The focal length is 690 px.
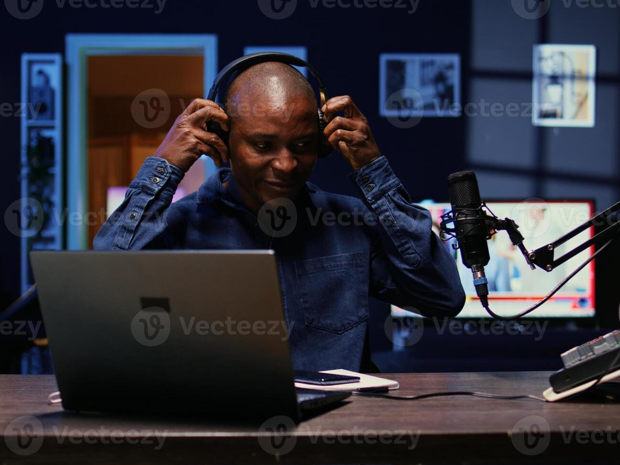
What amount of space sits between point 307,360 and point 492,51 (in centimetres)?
351

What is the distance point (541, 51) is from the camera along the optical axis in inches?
178

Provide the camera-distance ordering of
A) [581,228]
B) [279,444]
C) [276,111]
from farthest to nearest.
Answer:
[276,111] > [581,228] > [279,444]

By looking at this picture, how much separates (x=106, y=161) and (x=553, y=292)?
22.6 feet

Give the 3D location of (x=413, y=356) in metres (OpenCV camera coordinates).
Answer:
(0.40, 0.47, 2.69)

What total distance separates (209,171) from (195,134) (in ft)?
10.5

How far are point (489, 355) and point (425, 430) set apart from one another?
6.68 ft

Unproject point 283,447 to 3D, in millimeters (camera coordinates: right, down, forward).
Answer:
(-33, 262, 846)

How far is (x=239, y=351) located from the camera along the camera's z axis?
2.88 ft

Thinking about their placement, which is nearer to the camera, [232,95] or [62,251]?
[62,251]

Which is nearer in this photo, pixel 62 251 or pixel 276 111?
pixel 62 251

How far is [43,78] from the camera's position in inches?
169

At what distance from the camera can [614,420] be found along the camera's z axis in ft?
3.12

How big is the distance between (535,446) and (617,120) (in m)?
4.20

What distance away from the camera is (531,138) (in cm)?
454

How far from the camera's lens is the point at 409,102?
14.7 ft

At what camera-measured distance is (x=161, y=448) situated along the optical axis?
2.77 feet

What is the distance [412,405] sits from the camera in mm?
1035

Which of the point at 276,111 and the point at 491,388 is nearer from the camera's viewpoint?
the point at 491,388

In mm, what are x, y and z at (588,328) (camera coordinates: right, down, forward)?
(1561, 542, 3982)

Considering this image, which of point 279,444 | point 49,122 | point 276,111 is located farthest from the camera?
point 49,122

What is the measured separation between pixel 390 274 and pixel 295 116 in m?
0.45

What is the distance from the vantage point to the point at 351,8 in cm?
446
